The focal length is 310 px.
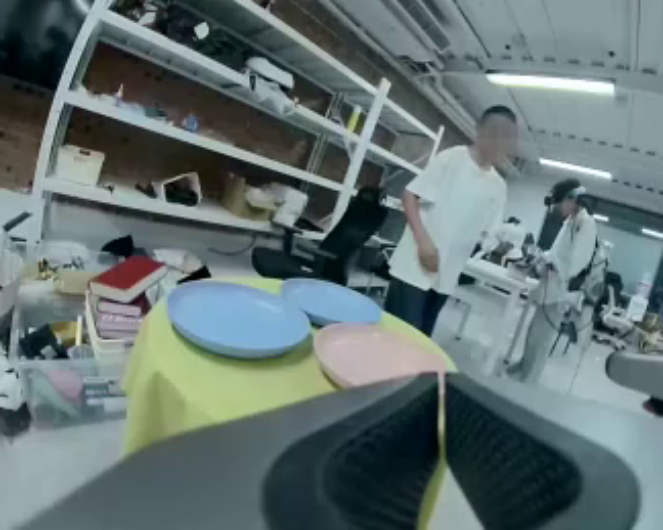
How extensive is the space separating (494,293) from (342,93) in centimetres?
228.8

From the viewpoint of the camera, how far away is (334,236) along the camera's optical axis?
221.7 centimetres

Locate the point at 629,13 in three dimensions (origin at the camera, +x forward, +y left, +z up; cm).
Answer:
(102.0, -190.0, 175.6)

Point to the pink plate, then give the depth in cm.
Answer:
(375,355), 59.8 cm

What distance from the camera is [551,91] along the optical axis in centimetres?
247.3

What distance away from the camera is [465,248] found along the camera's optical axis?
1305mm

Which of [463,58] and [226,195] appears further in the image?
[463,58]

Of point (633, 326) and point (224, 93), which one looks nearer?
point (224, 93)

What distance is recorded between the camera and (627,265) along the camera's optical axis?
12.494 ft

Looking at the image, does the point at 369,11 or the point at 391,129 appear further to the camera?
the point at 391,129

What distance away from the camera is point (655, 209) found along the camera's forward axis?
3.37 meters

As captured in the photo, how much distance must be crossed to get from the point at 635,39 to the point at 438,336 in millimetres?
3018

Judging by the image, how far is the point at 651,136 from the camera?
2.12 meters

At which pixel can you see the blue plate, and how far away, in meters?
(236, 318), 0.596 meters

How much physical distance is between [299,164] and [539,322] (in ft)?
8.06

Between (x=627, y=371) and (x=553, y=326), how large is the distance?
2.17 metres

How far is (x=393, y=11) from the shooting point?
6.863ft

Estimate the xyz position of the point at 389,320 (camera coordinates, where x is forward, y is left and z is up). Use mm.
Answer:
(835, -152, -152)

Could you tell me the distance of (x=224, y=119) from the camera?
2350mm
